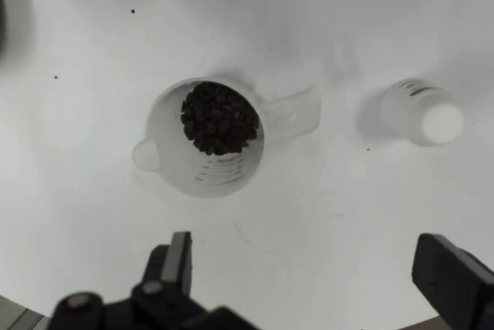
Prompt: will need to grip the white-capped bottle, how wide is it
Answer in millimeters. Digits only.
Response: 41

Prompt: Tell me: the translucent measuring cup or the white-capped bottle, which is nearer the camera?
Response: white-capped bottle

